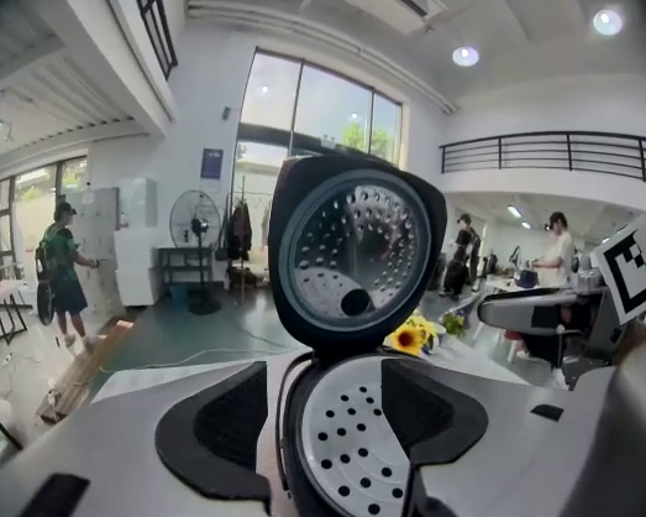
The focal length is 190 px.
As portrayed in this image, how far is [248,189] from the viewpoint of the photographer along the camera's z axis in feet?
9.511

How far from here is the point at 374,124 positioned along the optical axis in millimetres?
3658

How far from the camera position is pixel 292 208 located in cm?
19.2

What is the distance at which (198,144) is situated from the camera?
2.232 meters

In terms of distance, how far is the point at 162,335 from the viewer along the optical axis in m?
1.462

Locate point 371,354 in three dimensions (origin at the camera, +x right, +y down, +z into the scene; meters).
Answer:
(0.077, 0.152, 0.272)

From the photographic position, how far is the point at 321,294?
24.8 cm

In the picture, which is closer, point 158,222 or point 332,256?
point 332,256

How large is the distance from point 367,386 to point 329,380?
70 millimetres

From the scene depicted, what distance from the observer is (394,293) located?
0.944ft

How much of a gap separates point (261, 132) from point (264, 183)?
876 millimetres

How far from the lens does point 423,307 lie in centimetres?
273.5

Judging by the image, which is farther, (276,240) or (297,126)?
(297,126)

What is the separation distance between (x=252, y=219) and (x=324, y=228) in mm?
2999

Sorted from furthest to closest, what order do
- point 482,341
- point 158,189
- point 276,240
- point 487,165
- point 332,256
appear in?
point 487,165, point 158,189, point 482,341, point 332,256, point 276,240

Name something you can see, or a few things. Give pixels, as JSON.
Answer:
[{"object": "tray", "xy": [350, 449]}]

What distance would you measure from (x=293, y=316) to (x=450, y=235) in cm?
609.1

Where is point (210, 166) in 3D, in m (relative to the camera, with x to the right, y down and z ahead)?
(-1.632, -1.364, 2.381)
